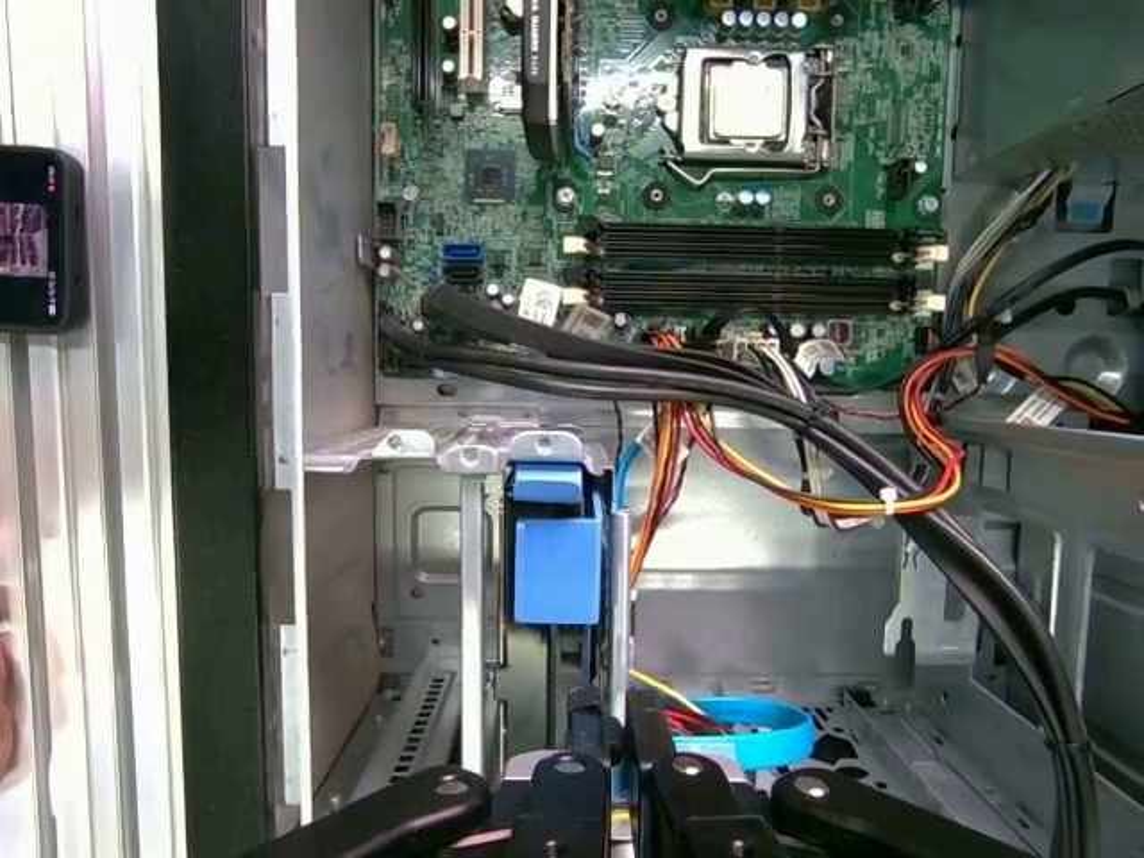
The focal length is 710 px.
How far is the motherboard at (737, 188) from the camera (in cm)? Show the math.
Actual size ≈ 24.5 cm
Endpoints: (376, 179), (941, 194)
Apparent size = √((941 − 376)² + (194 − 179)²) = 565 px
Depth = focal length × actual size / apparent size = 710 × 24.5 / 565 = 30.8 cm
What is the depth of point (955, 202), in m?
0.316
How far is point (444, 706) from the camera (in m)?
0.287
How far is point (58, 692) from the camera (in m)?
0.340
